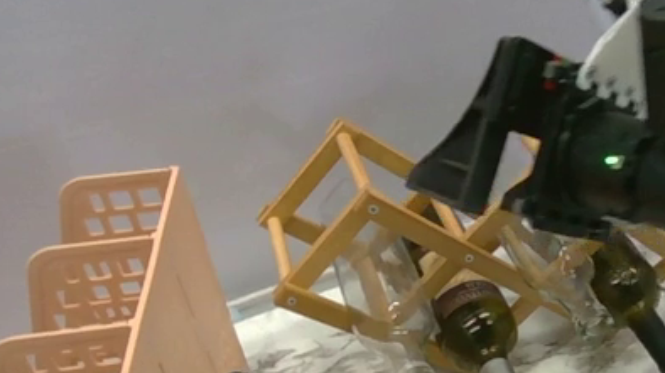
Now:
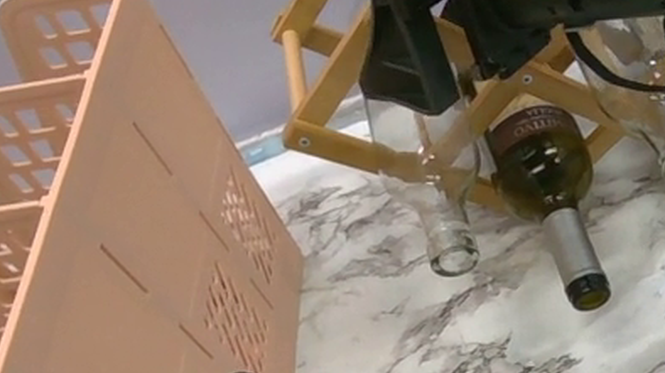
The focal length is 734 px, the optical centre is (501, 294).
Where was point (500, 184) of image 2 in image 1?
[444, 342]
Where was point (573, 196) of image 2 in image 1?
[503, 349]
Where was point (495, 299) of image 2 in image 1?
out of view
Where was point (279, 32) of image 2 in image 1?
[265, 219]
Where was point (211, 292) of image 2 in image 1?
out of view
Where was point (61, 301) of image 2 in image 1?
out of view
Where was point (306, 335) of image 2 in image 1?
out of view
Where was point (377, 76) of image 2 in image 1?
moved
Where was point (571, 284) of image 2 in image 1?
out of view
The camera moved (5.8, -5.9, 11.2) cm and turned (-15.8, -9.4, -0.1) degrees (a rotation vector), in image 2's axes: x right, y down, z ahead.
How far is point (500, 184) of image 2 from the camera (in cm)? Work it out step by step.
Match in image 1: (444, 342)
Lens distortion: small
Corrected for the turn = (444, 342) rotated by (15.8, 9.4, 0.1) degrees = (566, 137)
Disparity in x = 566 - 500 = 66 px
Pixels from centre = 566 - 501 = 65 px
Depth = (focal length * move right - pixels from centre * move ahead) / disparity = (734 * 5.8 - 65 * 11.2) / 66 = (4257.2 - 728) / 66 = 3529.2 / 66 = 53.5 cm
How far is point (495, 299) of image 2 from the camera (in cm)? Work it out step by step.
Match in image 1: out of view, so can't triangulate
Estimated depth ≈ 57.8 cm
